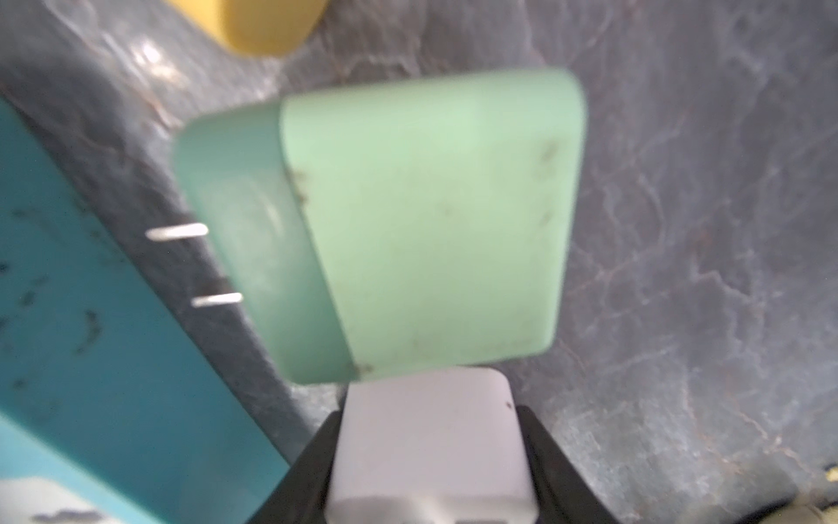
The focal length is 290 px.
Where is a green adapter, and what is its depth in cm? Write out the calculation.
Pixel: (382, 204)
Edges: (215, 251), (573, 204)
Size in the image = √((573 − 215)² + (251 − 204)²) = 361 px
Real size ≈ 4.4 cm
Distance = focal length × real size / size in the image = 290 × 4.4 / 361 = 3.5 cm
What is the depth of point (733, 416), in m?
0.105
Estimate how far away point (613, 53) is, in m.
0.050
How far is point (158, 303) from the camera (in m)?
0.073
